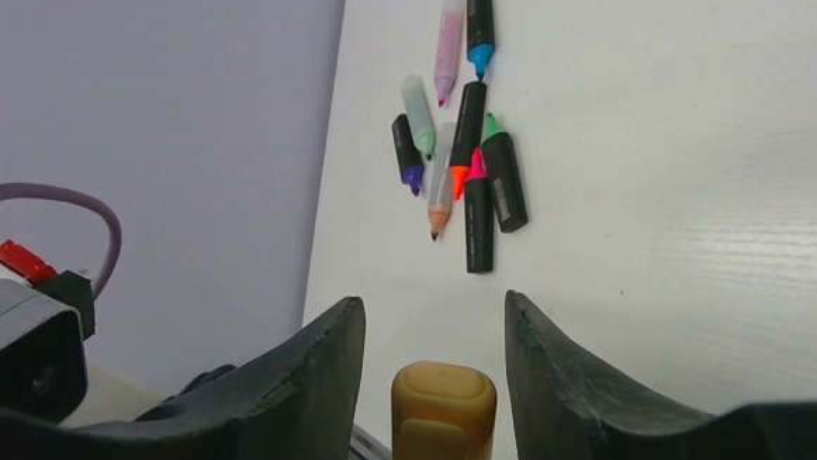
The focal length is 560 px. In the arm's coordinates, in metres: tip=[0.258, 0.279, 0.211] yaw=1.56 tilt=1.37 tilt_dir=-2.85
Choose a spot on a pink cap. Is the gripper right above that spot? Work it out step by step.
Pink cap: pixel (475, 173)
Spot straight below the gripper: (781, 353)
Gap right in the image ~ -0.193 m
Gap up in the image ~ 0.161 m
Image right, in the arm's axes = (cos(yaw), sin(yaw)) = (cos(1.56), sin(1.56)) = (0.011, 1.000)
Image up, in the arm's axes = (-sin(yaw), cos(yaw)) = (-1.000, 0.011)
Move = gap right * image right + gap up * image up = -0.193 * (0.011, 1.000) + 0.161 * (-1.000, 0.011) = (-0.163, -0.191) m
Goal = tip + move = (0.258, 0.279) + (-0.163, -0.191) = (0.095, 0.088) m
Distance to move = sqrt((-0.163)**2 + (-0.191)**2) = 0.251 m
Lined up (within 0.02 m)? 0.251 >= 0.02, so no
